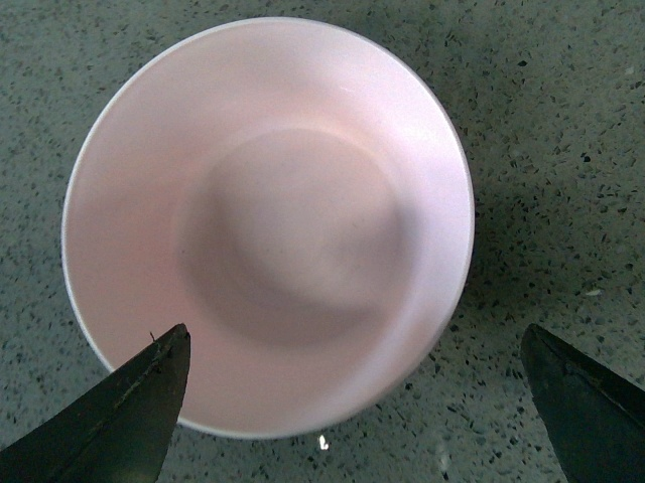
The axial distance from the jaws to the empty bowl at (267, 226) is 6.1 centimeters.
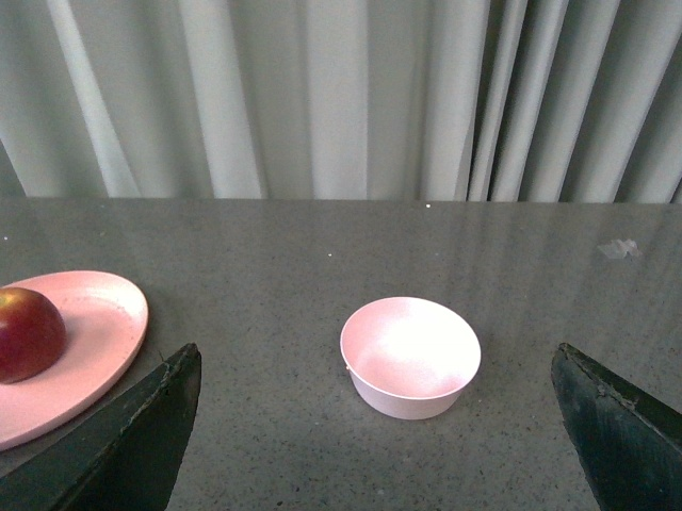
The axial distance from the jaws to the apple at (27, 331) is 21.4 centimeters.
